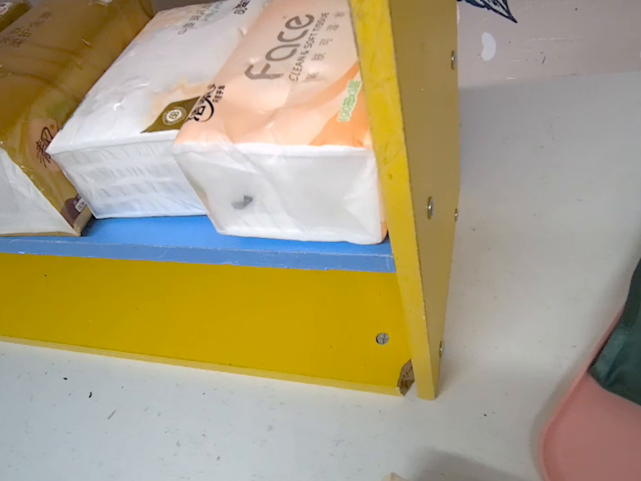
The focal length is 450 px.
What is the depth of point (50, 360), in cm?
41.0
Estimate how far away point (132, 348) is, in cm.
38.6
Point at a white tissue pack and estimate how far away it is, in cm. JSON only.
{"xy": [110, 148], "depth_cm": 21.9}
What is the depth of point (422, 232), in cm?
20.8
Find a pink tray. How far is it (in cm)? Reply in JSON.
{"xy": [631, 466], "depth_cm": 26.2}
